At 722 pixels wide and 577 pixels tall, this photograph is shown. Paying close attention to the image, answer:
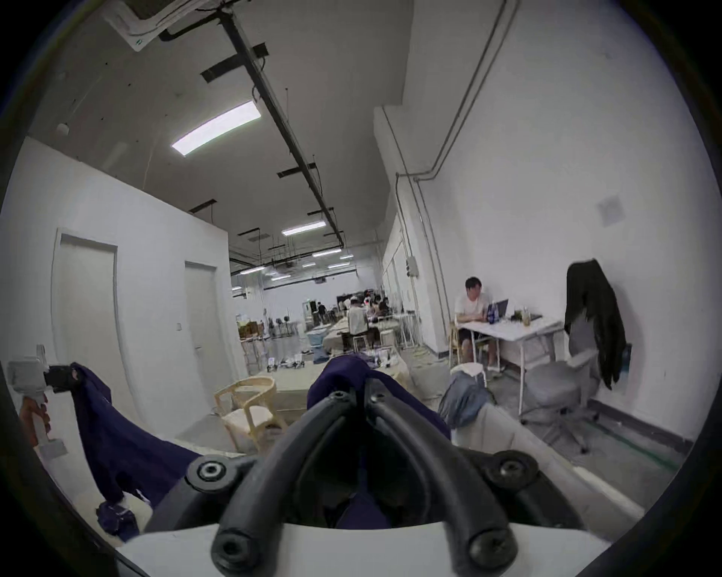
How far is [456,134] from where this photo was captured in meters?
2.236

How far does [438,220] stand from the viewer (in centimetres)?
345.2

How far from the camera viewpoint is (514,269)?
193.8 cm

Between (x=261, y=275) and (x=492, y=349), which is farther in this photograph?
(x=261, y=275)

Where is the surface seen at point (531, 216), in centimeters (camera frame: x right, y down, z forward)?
(156.3, -67.0, 147.2)

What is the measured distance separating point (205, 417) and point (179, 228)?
2.733 metres

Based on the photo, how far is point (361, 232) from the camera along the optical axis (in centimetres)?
859.7

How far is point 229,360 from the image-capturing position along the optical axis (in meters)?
3.152

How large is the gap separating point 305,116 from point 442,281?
4402 mm

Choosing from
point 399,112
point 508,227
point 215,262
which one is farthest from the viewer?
point 399,112

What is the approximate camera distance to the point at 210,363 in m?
2.662

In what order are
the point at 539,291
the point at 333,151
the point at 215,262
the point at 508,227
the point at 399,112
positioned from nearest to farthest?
the point at 539,291 < the point at 508,227 < the point at 215,262 < the point at 399,112 < the point at 333,151

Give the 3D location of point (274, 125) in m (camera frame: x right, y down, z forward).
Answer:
(-1.882, -3.560, 3.506)

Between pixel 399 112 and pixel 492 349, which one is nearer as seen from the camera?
pixel 492 349

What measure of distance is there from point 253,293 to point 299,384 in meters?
6.923

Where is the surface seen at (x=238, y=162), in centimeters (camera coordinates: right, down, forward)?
(-312.0, -325.9, 426.5)

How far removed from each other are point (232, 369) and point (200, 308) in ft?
4.075

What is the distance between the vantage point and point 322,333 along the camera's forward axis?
17.877 feet

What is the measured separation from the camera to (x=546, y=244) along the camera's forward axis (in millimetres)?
1375

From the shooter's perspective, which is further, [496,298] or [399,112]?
[399,112]

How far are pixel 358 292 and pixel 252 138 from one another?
19.266 feet

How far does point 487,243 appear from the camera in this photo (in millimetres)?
2400

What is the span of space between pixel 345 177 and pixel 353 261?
9.965 ft
